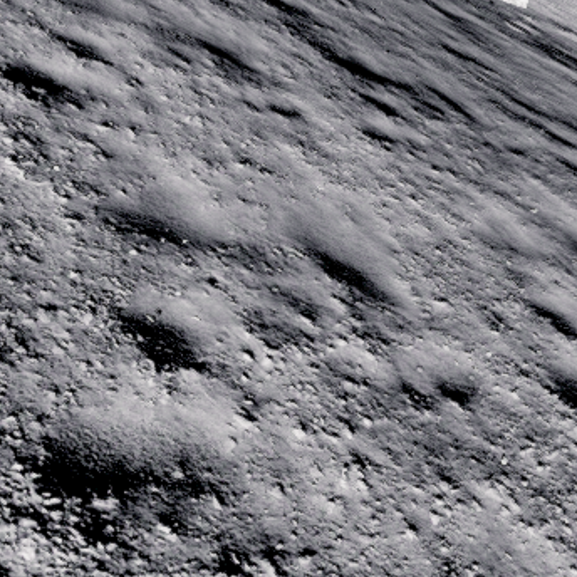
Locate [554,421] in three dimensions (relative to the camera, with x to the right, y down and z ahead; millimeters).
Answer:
(2191, 1116, 4366)

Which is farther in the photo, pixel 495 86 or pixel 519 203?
pixel 495 86

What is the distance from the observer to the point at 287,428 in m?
3.38

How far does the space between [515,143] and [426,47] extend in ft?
11.1

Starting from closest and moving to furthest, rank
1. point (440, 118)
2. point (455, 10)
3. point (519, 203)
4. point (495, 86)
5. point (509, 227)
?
point (509, 227)
point (519, 203)
point (440, 118)
point (495, 86)
point (455, 10)

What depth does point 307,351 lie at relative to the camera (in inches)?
155

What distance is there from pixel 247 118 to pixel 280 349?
3.39 metres

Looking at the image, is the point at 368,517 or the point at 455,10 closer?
the point at 368,517

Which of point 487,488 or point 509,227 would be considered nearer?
point 487,488

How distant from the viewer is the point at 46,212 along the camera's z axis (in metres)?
4.04

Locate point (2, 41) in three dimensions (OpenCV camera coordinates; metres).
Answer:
(-2.87, -2.44, 5.59)

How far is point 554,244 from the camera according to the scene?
683 centimetres

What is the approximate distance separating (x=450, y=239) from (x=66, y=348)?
423cm

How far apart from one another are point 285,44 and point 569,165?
505 centimetres

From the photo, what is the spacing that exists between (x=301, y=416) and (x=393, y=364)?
103cm

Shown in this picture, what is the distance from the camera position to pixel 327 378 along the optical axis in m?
3.82

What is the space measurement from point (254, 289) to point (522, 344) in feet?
8.59

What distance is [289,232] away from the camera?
16.3 ft

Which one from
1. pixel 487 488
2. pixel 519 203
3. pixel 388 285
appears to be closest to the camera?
pixel 487 488

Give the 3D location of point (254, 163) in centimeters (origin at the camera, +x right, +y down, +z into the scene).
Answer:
(-35, -124, 561)

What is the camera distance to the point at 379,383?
13.0 ft

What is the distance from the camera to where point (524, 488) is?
372 cm

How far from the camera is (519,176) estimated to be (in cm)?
801
